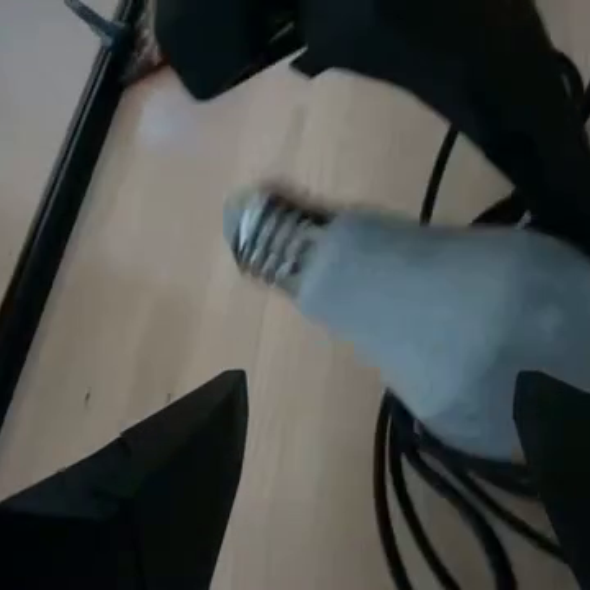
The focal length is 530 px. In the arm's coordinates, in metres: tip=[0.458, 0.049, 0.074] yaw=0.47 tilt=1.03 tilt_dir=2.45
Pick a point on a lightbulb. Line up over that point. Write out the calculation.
Lightbulb: at (464, 305)
Where the gripper would land: (449, 436)
Error right in the image ≈ 0.015 m
Error up in the image ≈ 0.024 m
Image right, in the arm's axes = (cos(yaw), sin(yaw)) = (cos(0.47), sin(0.47)) = (0.892, 0.453)
Image up, in the arm's axes = (-sin(yaw), cos(yaw)) = (-0.453, 0.892)
Move = error right × image right + error up × image up = 0.015 × (0.892, 0.453) + 0.024 × (-0.453, 0.892) = (0.003, 0.028) m
Target = tip + move = (0.458, 0.049) + (0.003, 0.028) = (0.461, 0.077) m
Distance to move = √(0.003² + 0.028²) = 0.028 m
Already lined up (within 0.02 m)? 0.028 ≥ 0.02, so no
